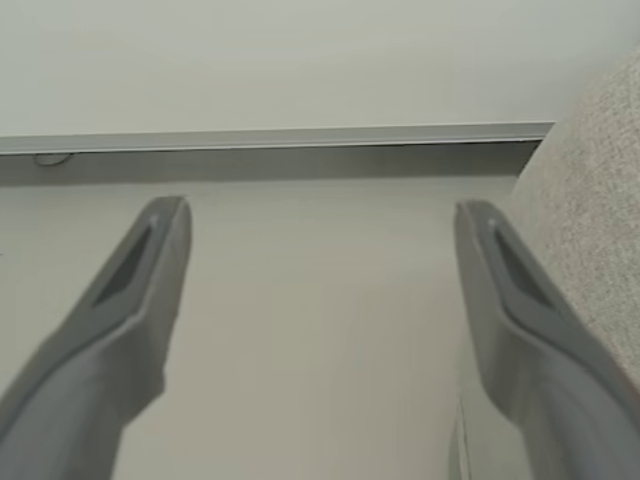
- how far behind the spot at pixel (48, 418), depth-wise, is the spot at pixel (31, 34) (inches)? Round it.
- Roughly 17 in
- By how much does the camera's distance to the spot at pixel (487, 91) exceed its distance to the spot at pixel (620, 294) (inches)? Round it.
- Roughly 14 in
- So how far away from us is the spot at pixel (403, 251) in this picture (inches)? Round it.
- Roughly 23 in
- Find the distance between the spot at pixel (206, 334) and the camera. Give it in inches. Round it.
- Roughly 21 in
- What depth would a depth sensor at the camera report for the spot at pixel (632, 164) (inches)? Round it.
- Roughly 8 in
